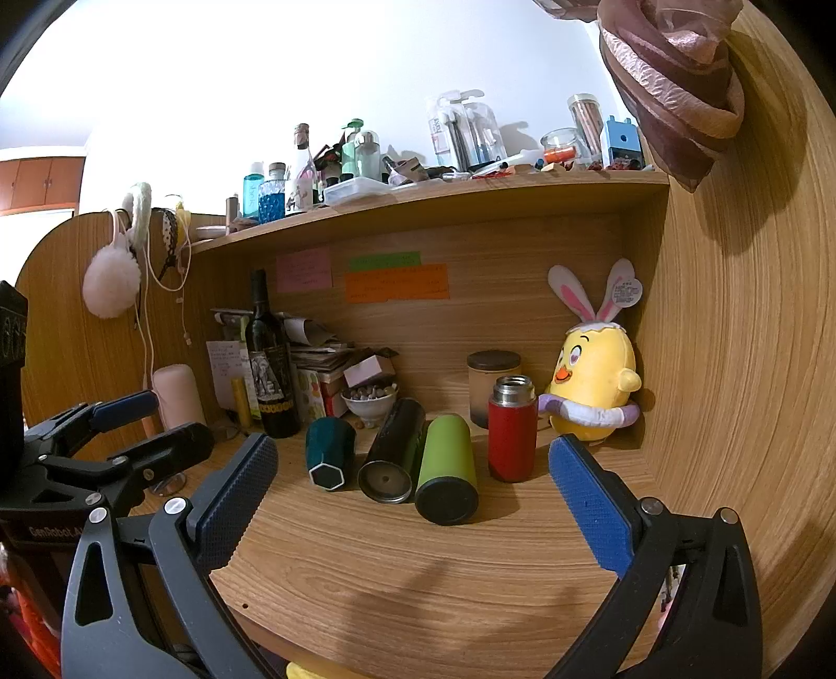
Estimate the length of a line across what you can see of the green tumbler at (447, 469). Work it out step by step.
Actual size ~ 5.8 cm
Opposite edges: (420, 469), (475, 469)
Size in the image = 475 - 420 = 55 px
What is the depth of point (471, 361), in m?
0.513
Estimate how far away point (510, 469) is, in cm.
35.9
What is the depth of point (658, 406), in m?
0.321
